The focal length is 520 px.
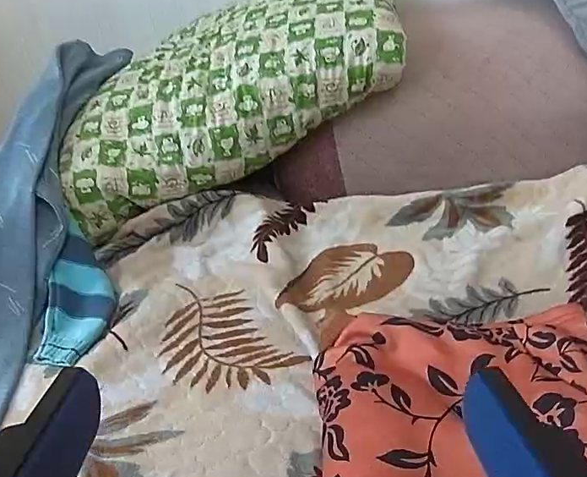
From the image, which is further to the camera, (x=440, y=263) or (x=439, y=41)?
(x=439, y=41)

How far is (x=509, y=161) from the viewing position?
0.692 metres

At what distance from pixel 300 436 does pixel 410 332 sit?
0.411 ft

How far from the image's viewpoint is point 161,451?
0.414m

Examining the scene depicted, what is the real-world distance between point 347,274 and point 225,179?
21.9 centimetres

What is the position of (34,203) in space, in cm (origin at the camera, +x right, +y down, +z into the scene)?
(-33.1, -4.4, 60.1)

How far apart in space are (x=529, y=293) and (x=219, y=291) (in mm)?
346

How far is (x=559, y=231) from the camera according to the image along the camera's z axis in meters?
0.538

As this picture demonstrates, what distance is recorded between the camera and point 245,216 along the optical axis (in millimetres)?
669

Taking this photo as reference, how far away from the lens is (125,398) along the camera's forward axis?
0.474 m

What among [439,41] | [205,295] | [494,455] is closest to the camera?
[494,455]

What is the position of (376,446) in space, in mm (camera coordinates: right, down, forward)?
(55, 136, 319)

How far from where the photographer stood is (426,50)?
714mm

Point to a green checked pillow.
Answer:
(229,90)

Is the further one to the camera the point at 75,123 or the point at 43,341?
the point at 75,123

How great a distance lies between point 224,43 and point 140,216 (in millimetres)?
274

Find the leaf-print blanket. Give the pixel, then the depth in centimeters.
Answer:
[196, 353], 51.5 centimeters

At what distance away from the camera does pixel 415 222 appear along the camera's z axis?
63.9 cm

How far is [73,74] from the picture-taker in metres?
0.725
